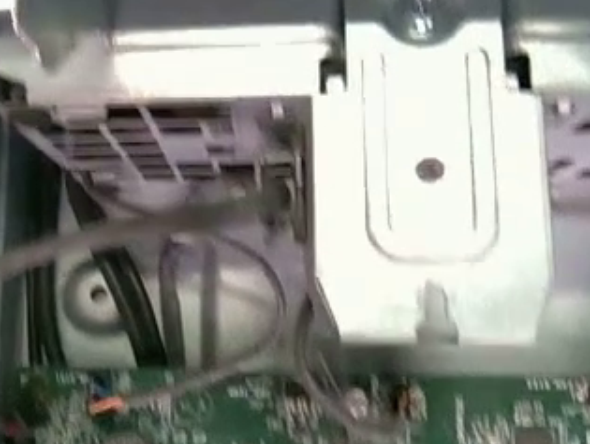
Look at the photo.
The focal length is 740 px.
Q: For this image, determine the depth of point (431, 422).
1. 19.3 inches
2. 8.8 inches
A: 2. 8.8 inches
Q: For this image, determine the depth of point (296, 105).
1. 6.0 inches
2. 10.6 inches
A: 1. 6.0 inches
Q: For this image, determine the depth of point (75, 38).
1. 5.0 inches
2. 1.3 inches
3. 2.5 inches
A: 1. 5.0 inches
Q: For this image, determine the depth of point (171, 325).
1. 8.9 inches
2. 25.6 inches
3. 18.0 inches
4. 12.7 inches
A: 1. 8.9 inches
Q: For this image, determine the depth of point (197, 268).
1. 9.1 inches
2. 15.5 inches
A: 1. 9.1 inches
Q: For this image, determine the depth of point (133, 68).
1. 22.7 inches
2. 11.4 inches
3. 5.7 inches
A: 3. 5.7 inches
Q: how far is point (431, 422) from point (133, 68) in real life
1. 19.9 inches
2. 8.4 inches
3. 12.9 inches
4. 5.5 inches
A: 4. 5.5 inches
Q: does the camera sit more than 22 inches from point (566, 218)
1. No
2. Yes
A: 1. No
